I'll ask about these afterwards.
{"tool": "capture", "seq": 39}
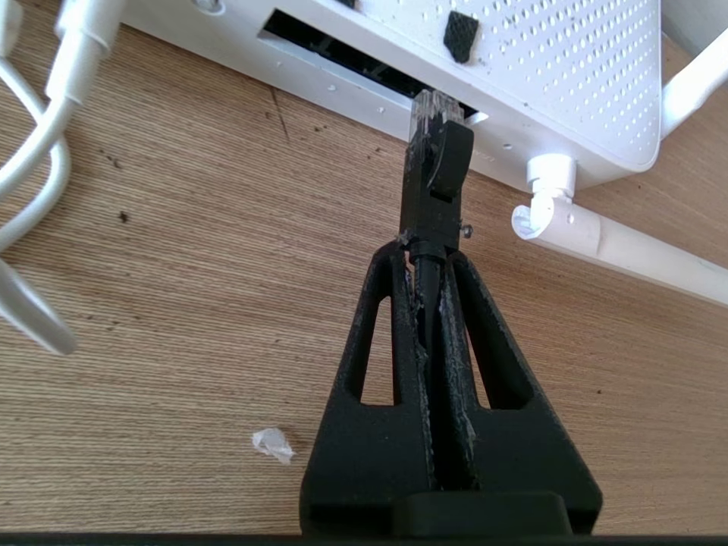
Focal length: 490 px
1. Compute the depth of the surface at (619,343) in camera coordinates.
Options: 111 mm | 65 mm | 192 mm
192 mm
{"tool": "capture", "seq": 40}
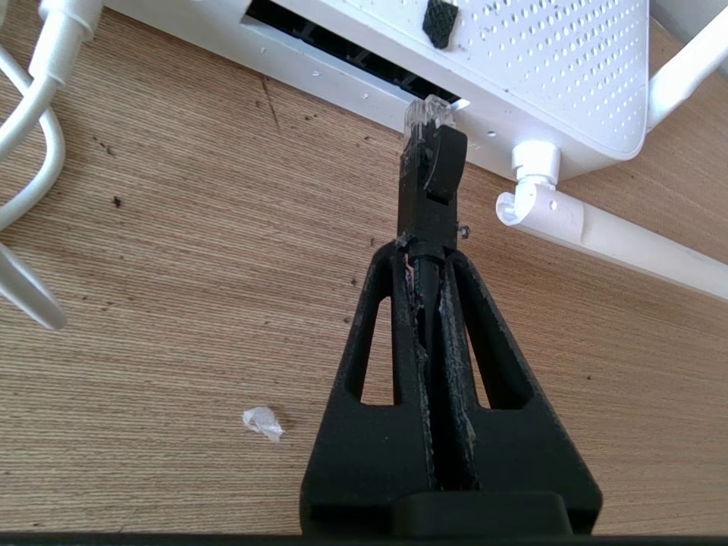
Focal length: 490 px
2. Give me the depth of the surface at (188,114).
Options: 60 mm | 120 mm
120 mm
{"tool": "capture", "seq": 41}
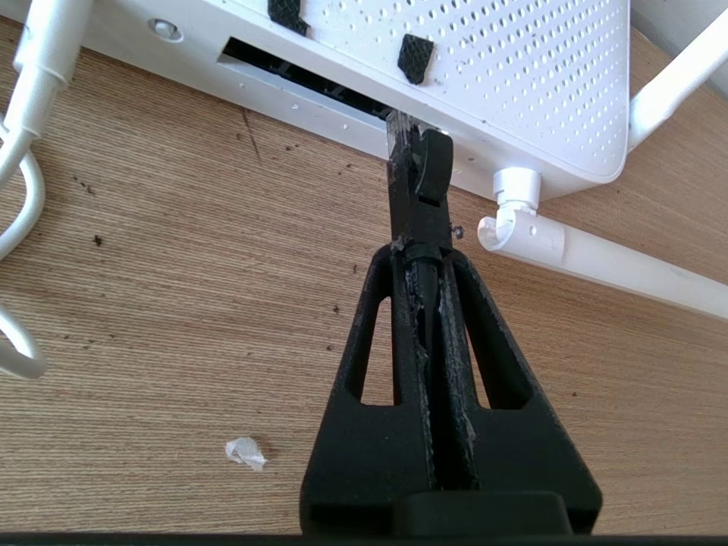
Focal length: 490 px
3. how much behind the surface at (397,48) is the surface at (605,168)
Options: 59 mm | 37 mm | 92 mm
37 mm
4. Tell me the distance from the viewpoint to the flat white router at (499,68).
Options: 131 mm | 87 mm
131 mm
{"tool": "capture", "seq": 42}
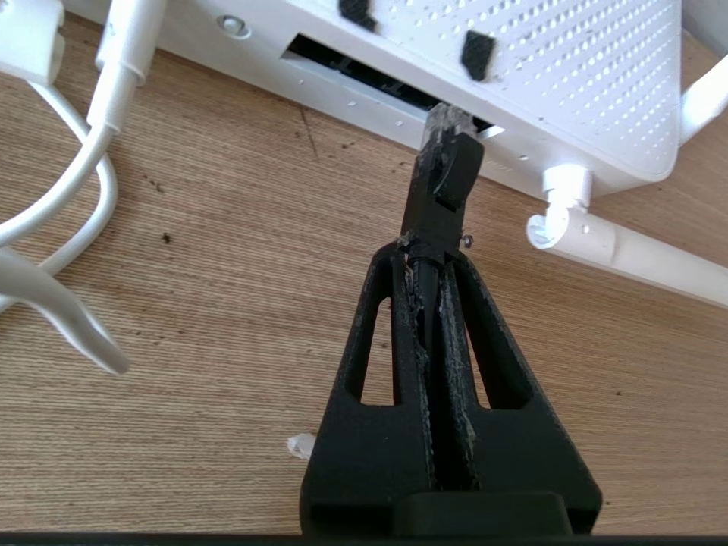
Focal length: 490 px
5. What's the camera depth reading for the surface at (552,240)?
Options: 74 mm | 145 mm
145 mm
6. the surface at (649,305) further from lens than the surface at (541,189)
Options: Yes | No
Yes
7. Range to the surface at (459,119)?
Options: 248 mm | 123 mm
123 mm
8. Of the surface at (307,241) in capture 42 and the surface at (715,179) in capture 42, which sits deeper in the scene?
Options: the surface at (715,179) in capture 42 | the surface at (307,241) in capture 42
the surface at (715,179) in capture 42
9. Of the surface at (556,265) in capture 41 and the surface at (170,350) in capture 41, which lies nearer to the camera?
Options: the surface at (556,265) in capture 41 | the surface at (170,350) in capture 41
the surface at (170,350) in capture 41
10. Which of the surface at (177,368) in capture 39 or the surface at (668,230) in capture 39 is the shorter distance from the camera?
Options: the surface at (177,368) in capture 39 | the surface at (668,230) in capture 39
the surface at (177,368) in capture 39
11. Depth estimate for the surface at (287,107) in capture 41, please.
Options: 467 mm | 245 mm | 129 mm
129 mm
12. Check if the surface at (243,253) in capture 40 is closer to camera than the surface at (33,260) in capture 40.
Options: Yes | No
No
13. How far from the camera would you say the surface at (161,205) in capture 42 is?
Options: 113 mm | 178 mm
113 mm
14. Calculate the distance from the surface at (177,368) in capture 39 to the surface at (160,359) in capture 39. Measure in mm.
4 mm
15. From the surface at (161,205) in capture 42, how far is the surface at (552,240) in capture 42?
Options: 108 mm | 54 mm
108 mm
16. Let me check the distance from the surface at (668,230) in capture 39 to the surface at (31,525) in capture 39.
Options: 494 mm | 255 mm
255 mm
